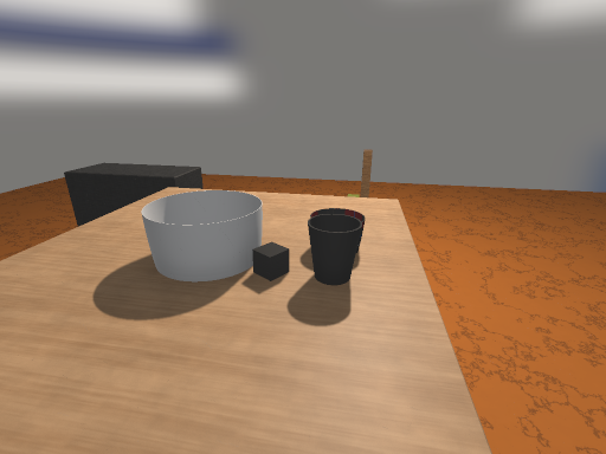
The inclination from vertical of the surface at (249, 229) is 3°.
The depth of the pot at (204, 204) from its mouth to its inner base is 9.9 cm.
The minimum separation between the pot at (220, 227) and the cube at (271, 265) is 1.2 cm.
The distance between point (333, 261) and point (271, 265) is 10.5 cm.
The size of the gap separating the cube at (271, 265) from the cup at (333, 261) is 3.9 cm.
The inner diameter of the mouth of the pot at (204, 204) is 21.3 cm.
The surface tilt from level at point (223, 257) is 85°.
